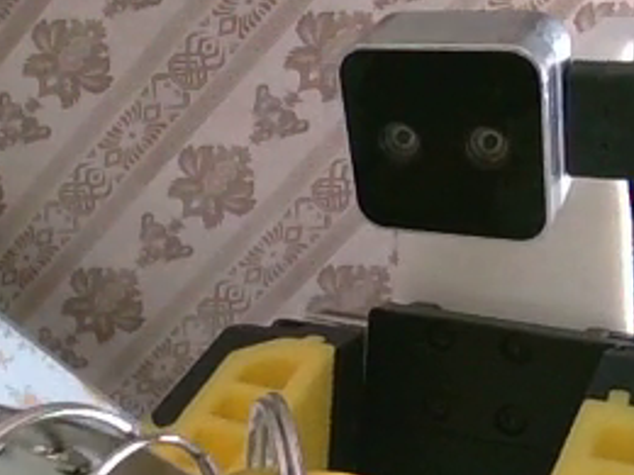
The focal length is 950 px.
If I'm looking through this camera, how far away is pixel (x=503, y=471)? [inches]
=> approximately 7.8in
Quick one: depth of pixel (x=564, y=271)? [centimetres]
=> approximately 19.8cm
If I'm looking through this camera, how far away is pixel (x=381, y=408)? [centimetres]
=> approximately 20.8cm
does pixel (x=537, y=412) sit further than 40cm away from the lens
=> no
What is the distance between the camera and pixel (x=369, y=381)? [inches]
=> approximately 8.2in
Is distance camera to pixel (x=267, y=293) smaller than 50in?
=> yes
